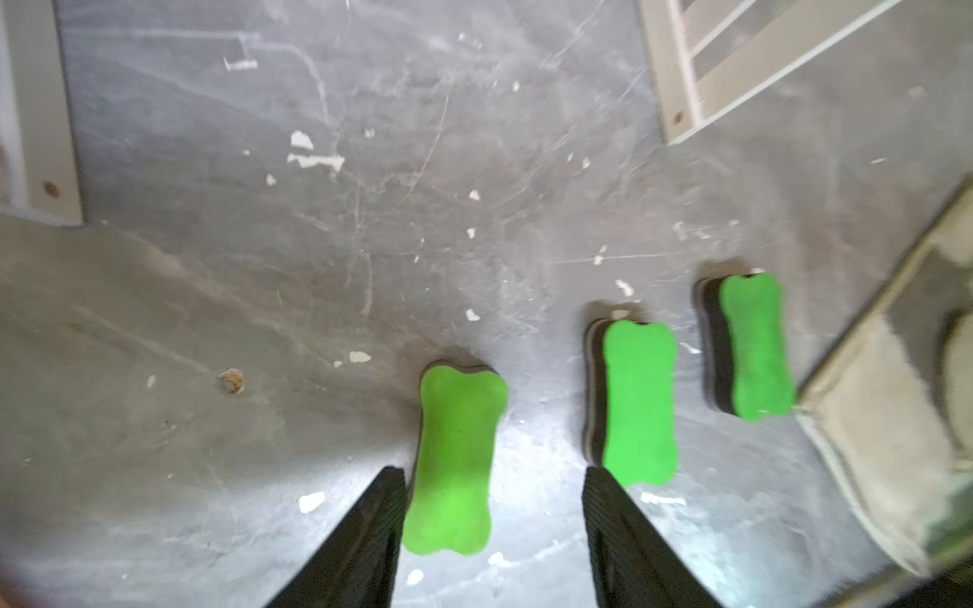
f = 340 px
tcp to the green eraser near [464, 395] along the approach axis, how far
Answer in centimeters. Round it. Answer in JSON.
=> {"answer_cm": 5}
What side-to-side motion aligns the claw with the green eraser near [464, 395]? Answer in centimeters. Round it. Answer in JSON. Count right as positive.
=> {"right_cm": -1}
